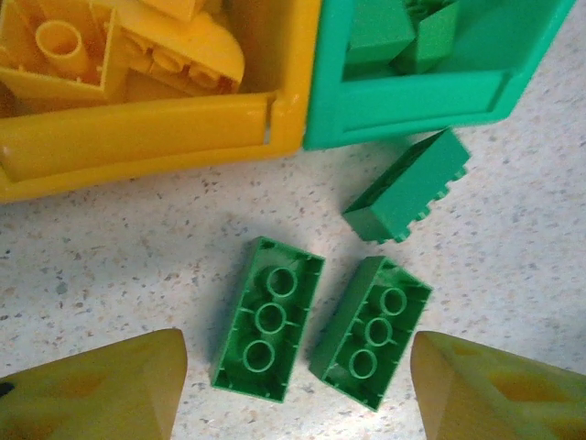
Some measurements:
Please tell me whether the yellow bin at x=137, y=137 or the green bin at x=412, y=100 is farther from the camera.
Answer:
The green bin is more distant.
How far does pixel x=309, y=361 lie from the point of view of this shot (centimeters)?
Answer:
17.6 centimeters or so.
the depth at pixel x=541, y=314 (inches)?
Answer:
It's roughly 8.7 inches from the lens.
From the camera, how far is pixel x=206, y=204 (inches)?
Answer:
Roughly 6.7 inches from the viewpoint.
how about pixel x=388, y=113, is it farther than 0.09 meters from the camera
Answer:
yep
